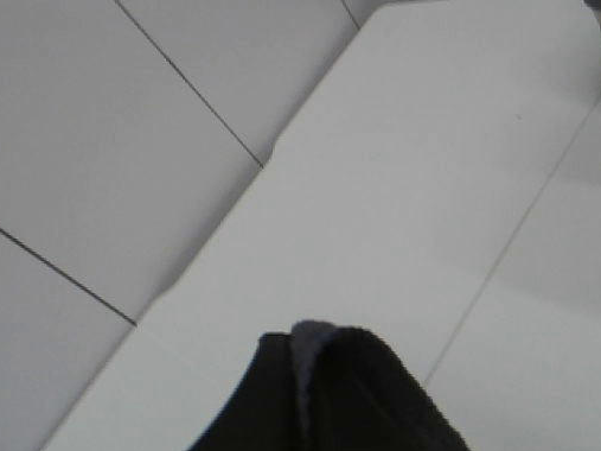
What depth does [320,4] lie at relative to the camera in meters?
1.253

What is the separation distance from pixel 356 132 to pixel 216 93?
11.14 inches

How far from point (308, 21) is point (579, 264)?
79.8cm

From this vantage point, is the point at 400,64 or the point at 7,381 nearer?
the point at 7,381

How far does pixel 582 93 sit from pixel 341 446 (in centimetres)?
86.2

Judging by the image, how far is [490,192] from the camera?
80.9 cm

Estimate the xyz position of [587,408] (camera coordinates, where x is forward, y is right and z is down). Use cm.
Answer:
(57.8, 27.8, 17.8)

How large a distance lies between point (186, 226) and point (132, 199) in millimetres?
126

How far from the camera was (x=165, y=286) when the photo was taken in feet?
3.747

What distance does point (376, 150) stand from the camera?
1.012 metres

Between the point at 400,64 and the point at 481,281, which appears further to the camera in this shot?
the point at 400,64

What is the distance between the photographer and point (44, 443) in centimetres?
105.6

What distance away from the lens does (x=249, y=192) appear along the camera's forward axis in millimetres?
1165

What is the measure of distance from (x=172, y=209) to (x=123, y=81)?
0.821 feet

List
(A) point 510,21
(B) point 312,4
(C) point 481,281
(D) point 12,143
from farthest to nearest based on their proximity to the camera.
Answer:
(B) point 312,4
(A) point 510,21
(D) point 12,143
(C) point 481,281

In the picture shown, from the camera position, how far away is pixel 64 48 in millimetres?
937

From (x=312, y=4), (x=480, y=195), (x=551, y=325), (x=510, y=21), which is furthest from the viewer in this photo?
(x=312, y=4)

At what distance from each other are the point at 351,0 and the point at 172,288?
0.744m

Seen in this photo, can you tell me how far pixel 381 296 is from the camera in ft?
2.662

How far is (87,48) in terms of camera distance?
0.960 metres

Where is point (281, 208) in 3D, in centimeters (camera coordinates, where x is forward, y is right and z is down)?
(107.1, -3.5, -3.2)

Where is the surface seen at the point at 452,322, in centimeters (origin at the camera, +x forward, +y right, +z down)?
(72.3, 18.6, 11.9)

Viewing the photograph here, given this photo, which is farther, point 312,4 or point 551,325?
point 312,4
